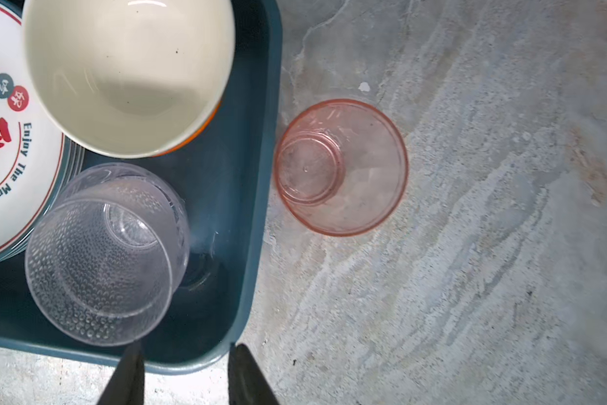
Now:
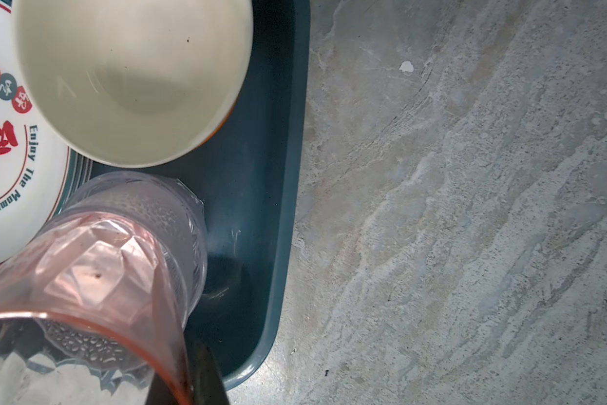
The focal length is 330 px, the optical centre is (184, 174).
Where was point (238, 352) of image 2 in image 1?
[215, 334]
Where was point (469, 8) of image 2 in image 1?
[415, 40]
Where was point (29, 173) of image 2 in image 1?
[21, 168]
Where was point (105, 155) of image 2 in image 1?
[100, 145]
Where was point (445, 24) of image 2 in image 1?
[395, 53]
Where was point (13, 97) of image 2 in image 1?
[9, 96]
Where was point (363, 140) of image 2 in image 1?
[327, 149]
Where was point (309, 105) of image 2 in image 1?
[281, 116]
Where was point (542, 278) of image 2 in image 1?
[477, 273]
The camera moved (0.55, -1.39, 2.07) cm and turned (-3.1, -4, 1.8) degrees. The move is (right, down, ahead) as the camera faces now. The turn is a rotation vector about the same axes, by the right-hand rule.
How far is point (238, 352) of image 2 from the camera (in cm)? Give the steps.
Same point in image 1: (215, 334)
Lens distortion: small, but non-square pixels can throw off triangulation
Estimated depth ≈ 19.1 cm
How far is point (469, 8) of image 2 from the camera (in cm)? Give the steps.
Same point in image 1: (415, 40)
Lens distortion: small, but non-square pixels can throw off triangulation
Estimated depth ≈ 21.7 cm
